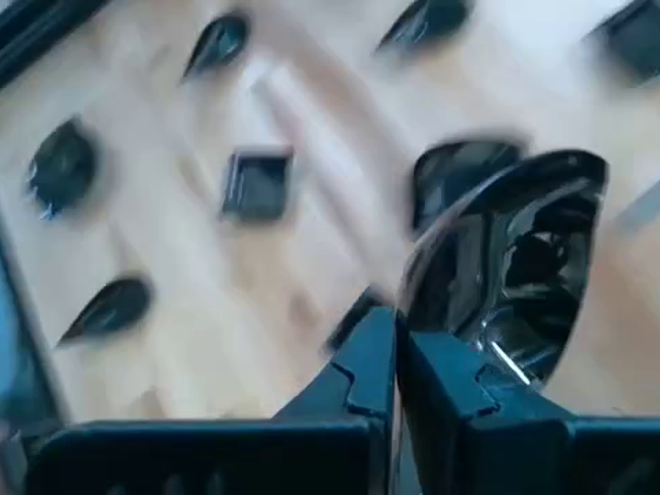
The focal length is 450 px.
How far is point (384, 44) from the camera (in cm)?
41.0
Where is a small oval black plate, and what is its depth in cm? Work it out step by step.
Position in the image: (117, 308)
Edges: (90, 301), (119, 330)
Size in pixels = sqrt((119 - 90)**2 + (330 - 301)**2) = 41 px
Physical size ~ 3.9 cm
Depth = focal length * physical size / size in pixels = 450 * 3.9 / 41 = 42.8 cm
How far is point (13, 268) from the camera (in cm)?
46.2
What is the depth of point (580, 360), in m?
0.320
